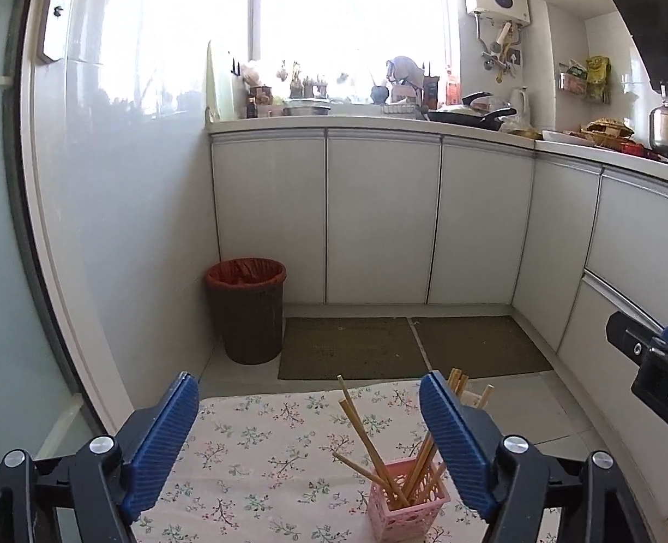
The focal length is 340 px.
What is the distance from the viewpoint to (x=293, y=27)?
57.22 inches

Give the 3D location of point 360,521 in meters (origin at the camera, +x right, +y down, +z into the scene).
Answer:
(0.042, 0.332, 0.358)

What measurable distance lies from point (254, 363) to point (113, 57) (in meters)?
0.99

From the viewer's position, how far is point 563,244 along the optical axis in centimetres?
96.4

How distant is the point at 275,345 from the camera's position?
3.613 feet

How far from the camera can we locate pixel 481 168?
111.4 centimetres

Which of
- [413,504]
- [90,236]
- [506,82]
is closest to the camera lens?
[413,504]

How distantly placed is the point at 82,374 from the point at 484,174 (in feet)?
4.19

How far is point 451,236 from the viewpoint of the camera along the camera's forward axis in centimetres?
121.4

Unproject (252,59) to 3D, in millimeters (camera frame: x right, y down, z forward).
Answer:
(-414, -1151, 1516)

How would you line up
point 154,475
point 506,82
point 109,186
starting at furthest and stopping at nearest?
point 506,82
point 109,186
point 154,475

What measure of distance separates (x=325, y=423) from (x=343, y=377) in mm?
520

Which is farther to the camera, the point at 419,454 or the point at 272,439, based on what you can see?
the point at 272,439

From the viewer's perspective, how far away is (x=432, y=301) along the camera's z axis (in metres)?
1.33

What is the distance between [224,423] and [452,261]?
3.381 ft

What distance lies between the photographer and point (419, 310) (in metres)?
1.36

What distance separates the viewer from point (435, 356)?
3.738ft

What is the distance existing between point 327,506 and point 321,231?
0.94 metres

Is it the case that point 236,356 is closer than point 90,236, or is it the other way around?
point 90,236

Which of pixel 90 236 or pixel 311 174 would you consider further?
pixel 311 174

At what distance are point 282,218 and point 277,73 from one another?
0.89 meters

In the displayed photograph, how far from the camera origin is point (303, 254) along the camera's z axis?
1.23 metres

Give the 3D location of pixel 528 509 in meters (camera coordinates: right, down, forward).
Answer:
(0.044, 0.051, 0.051)
